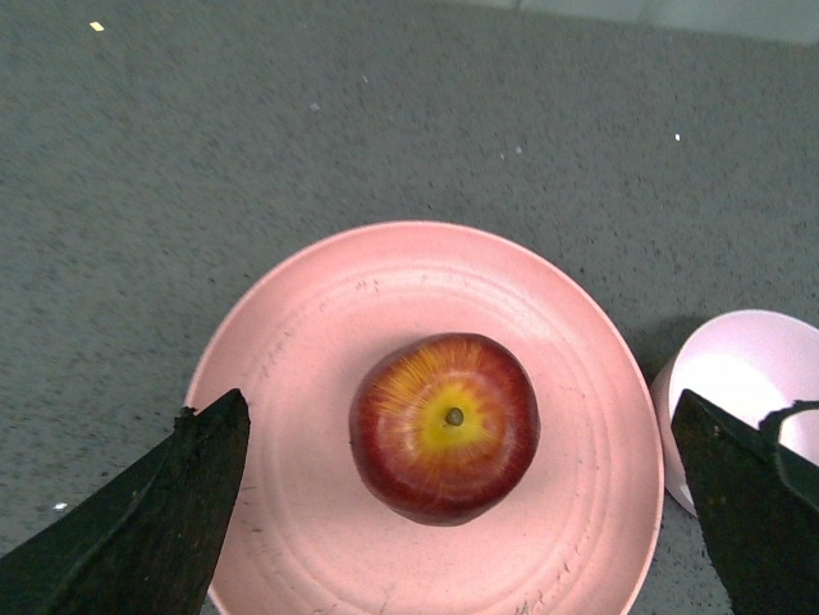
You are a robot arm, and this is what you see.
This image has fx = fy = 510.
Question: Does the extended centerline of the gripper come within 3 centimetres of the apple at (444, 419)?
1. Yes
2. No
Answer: 2

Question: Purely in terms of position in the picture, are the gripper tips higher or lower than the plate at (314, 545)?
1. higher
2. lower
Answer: 1

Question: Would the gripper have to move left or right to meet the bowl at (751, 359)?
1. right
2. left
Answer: 1

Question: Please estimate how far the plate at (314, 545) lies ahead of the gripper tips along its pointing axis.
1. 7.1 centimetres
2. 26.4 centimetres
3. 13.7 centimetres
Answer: 1

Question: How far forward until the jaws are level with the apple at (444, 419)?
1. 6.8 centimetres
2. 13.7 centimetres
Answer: 1

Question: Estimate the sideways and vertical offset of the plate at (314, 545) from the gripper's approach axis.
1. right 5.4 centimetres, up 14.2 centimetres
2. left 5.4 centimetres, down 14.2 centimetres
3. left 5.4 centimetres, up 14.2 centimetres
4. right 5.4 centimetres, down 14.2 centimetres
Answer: 2

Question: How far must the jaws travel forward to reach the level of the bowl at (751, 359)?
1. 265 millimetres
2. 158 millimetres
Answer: 2

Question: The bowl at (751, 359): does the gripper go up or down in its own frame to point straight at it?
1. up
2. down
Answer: 2

